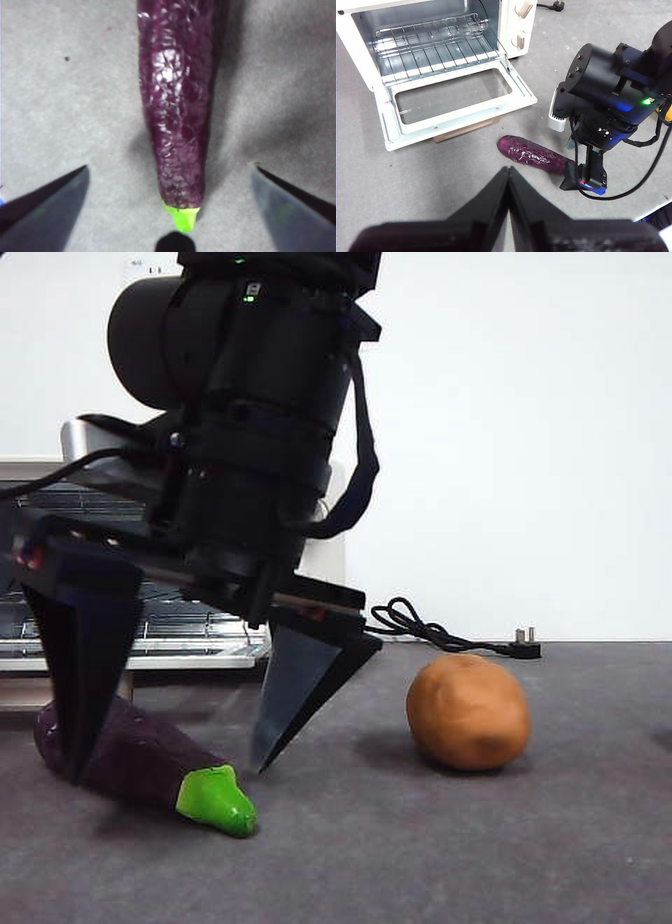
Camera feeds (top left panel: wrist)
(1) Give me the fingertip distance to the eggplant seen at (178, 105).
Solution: Around 4.4 cm.
